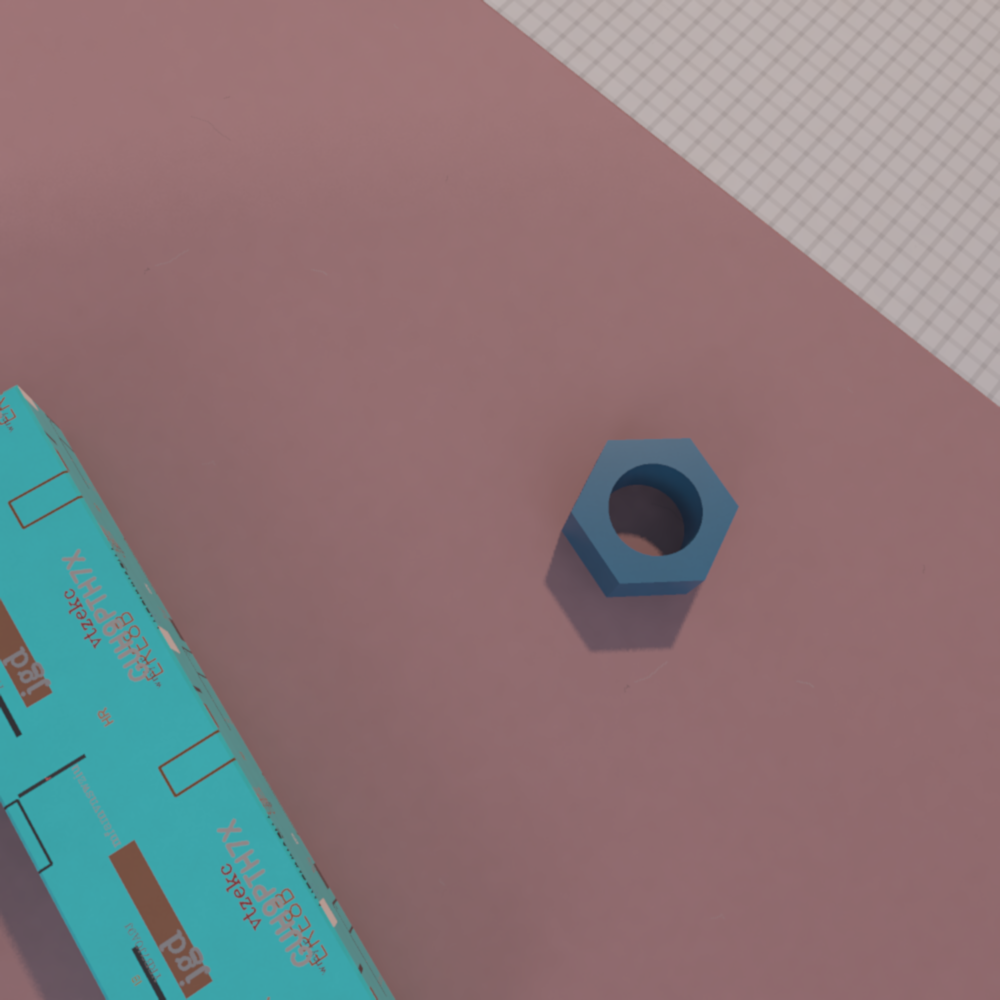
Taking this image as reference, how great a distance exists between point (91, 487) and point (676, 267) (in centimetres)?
17.8

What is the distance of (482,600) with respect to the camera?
0.948 feet

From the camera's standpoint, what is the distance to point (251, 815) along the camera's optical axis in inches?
9.37

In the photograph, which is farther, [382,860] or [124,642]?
[382,860]

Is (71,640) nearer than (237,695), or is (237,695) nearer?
(71,640)

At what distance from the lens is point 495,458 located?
30.0 cm

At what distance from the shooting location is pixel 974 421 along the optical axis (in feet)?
1.030

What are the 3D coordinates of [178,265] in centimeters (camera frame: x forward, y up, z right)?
(30.8, 6.8, -9.3)

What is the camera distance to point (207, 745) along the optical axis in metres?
0.241

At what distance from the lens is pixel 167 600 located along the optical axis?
28.3 cm

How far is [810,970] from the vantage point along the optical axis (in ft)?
0.887

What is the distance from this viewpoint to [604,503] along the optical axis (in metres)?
0.277

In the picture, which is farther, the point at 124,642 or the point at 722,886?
the point at 722,886

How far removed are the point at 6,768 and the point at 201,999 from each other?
6.6 cm

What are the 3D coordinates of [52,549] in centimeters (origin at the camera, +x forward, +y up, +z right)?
(25.0, -1.2, -10.5)

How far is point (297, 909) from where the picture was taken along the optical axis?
23.3 cm

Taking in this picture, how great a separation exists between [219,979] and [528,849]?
0.082 m

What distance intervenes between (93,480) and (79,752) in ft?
0.268

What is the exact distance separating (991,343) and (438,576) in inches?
51.14

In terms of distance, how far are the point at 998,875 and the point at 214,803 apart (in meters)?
0.201

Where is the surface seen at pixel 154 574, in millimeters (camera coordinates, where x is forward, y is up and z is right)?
(284, -20, -92)
